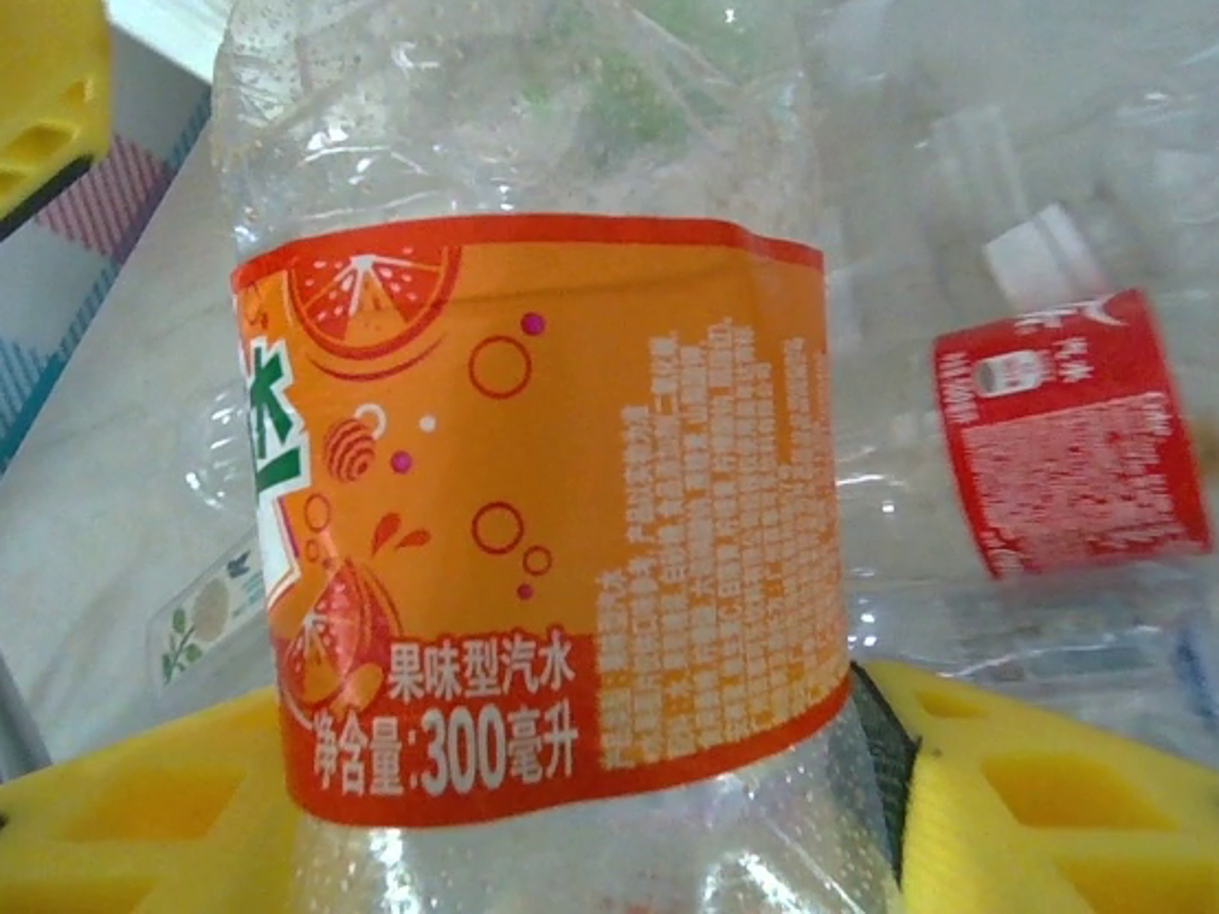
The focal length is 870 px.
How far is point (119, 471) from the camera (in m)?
0.52
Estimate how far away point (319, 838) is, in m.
0.06
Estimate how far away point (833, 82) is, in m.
0.27
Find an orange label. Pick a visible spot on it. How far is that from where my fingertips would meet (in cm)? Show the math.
Where the fingertips would meet: pixel (605, 715), depth ≈ 9.3 cm
Orange label: pixel (541, 431), depth ≈ 6.0 cm
Ahead = object depth − fingertip depth = 6.0 − 9.3 = -3.3 cm
Right of the fingertips ≈ -0.5 cm
Down from the fingertips ≈ -3.2 cm
Straight-line distance = √(ahead² + right² + down²) = √((-3.3)² + (-0.5)² + (-3.2)²) = 4.6 cm
